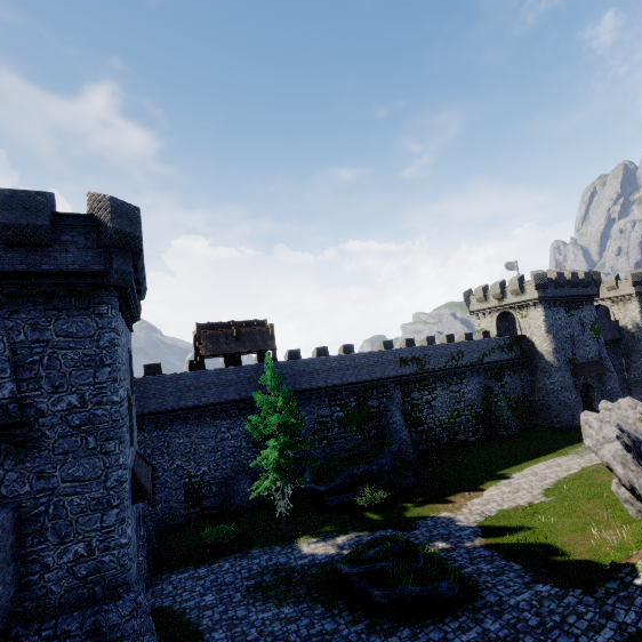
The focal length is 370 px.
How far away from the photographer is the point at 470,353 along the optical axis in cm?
3900

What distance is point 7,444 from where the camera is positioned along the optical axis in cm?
1184

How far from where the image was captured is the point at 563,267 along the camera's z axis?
191ft

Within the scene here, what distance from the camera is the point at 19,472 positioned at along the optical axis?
11880mm

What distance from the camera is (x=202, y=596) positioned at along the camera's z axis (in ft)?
54.6

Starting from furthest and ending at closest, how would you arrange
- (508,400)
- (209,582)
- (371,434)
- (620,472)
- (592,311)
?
(592,311) → (508,400) → (371,434) → (209,582) → (620,472)

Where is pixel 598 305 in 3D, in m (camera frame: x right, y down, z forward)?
(41.54, -2.21, 54.89)

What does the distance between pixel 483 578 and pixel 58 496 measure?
54.3 ft

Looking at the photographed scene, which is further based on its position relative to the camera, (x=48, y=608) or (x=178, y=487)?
(x=178, y=487)

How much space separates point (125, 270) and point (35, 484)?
25.5ft

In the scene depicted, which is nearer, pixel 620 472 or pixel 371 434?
pixel 620 472

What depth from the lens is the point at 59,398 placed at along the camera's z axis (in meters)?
12.6

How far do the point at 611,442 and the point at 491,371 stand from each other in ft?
80.3

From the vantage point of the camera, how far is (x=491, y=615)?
13.0 meters

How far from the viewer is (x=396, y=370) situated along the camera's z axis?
1371 inches

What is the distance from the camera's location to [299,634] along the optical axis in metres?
13.7

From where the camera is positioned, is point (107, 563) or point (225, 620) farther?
point (225, 620)

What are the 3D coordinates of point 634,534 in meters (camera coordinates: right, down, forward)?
(13.99, 9.53, 16.31)

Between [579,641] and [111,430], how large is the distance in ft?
54.5

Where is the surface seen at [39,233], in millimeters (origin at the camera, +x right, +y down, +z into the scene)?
(-9453, -2913, 12263)

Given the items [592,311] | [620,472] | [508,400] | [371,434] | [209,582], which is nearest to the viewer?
[620,472]

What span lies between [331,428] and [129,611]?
21049mm

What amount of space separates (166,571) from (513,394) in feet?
124
